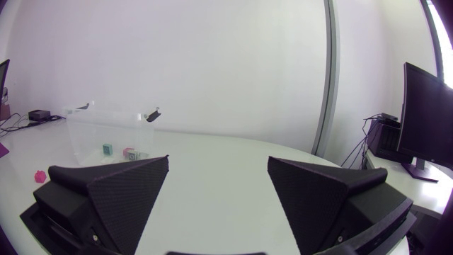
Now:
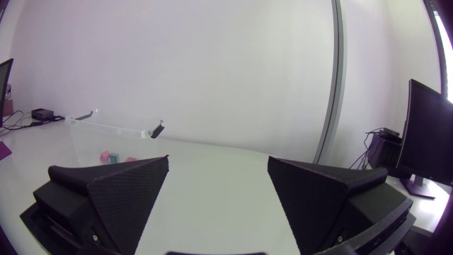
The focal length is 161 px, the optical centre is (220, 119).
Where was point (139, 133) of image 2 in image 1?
[135, 116]
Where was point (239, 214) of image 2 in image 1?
[241, 199]
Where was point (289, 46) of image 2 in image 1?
[281, 36]
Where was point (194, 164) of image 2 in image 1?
[192, 154]
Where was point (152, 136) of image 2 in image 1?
[148, 119]
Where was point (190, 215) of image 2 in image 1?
[190, 203]
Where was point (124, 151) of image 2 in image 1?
[121, 141]
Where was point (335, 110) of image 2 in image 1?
[331, 96]
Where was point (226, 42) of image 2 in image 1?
[219, 34]
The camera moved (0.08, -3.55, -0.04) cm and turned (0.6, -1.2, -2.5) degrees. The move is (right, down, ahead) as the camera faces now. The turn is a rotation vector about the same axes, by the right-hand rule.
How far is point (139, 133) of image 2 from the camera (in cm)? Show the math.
In image 1: (135, 116)
Lens distortion: too large to triangulate
Depth ≈ 32.2 cm
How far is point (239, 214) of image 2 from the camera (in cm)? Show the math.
In image 1: (241, 199)
Lens distortion: too large to triangulate
Depth ≈ 34.9 cm
